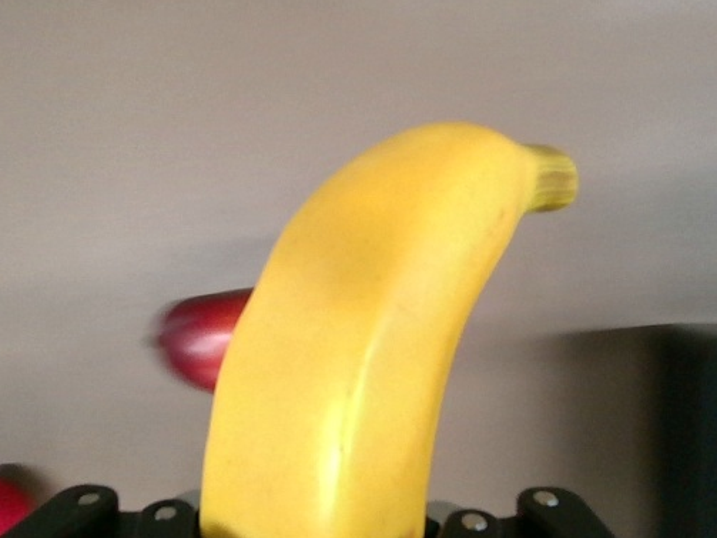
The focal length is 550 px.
[request] At what distance from the camera does point (275, 103) appear, in inches? Return JSON.
[reply] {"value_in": 14.2}
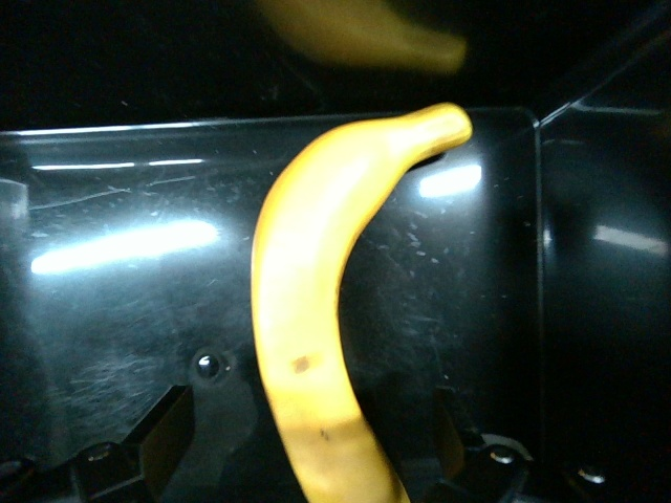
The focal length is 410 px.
[request] At what distance from the camera does point (275, 220) appear, in inches? Return JSON.
[reply] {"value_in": 5.6}
